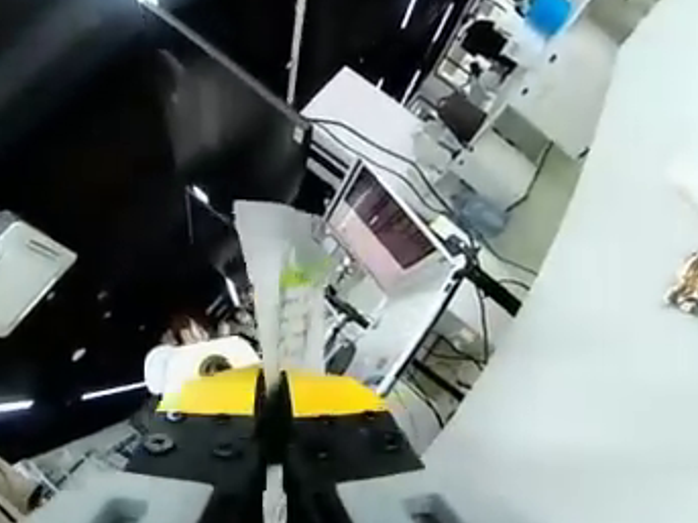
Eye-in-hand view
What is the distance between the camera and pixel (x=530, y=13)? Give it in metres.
approx. 2.320 m
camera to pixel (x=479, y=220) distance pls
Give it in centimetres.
approx. 359.3 cm
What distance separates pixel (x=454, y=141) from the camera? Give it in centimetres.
approx. 359.0 cm
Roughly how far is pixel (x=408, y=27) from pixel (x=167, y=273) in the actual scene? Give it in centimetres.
approx. 415.4 cm
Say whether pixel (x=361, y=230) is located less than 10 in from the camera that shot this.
no
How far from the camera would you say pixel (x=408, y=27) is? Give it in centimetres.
approx. 480.8 cm
